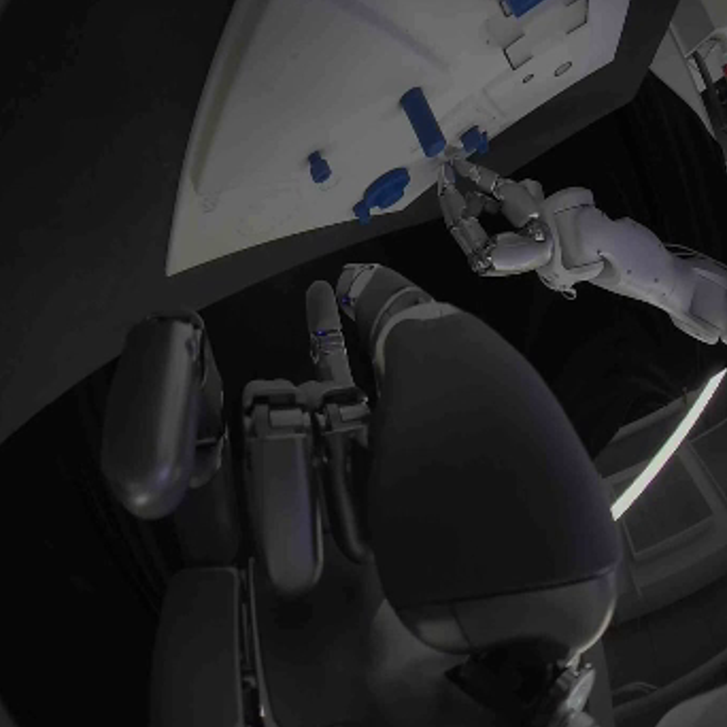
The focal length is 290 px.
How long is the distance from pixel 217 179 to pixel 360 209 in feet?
0.780

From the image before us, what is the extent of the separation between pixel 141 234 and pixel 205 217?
51 millimetres

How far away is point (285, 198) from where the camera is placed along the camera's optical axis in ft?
0.794

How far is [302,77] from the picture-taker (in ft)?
0.372

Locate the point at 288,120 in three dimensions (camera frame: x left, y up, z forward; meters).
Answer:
(0.044, 0.107, 0.136)

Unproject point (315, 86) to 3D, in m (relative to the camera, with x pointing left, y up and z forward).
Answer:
(0.028, 0.115, 0.123)

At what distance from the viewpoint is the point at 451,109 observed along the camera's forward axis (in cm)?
22.8

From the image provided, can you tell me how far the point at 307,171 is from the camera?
0.192 meters

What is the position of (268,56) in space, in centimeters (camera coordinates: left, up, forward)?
(4.3, 10.4, 9.3)

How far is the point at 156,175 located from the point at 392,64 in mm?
151

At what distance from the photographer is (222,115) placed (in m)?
0.109

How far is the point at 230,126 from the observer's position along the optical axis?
117mm

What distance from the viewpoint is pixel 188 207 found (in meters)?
0.171

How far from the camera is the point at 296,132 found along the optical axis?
0.149 metres

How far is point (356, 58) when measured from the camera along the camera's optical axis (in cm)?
11.7

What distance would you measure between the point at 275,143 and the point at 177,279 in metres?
0.185

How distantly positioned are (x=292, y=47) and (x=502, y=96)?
0.256 metres
